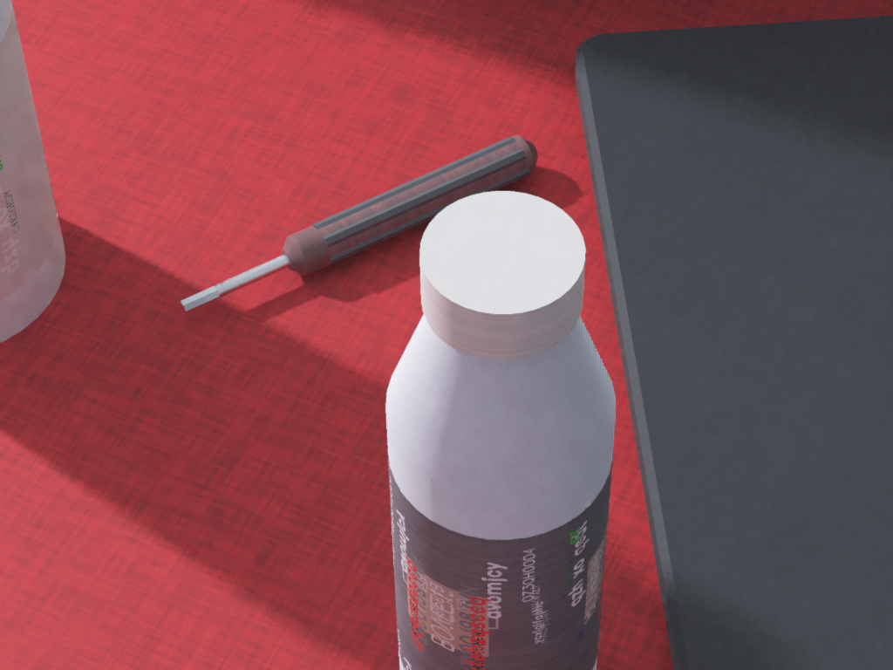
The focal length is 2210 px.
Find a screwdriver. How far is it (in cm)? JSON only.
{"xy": [387, 215], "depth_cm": 58.8}
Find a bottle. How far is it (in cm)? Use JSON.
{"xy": [500, 447], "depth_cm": 41.2}
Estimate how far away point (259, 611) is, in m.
0.522
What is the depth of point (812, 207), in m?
0.587
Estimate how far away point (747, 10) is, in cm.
65.5
